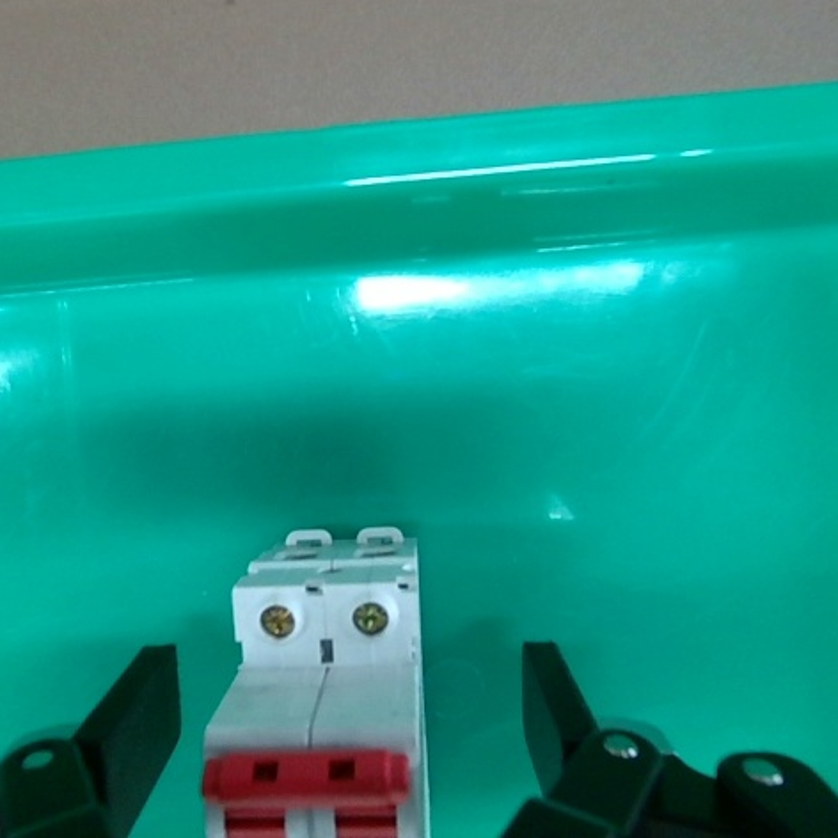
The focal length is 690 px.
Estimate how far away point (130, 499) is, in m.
0.175
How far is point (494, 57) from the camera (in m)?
0.163
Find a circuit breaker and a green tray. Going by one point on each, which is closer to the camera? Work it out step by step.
Circuit breaker: pixel (324, 687), depth ≈ 12.6 cm
Green tray: pixel (622, 432), depth ≈ 16.9 cm
Depths: 12.6 < 16.9
Answer: circuit breaker
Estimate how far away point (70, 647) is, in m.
0.179
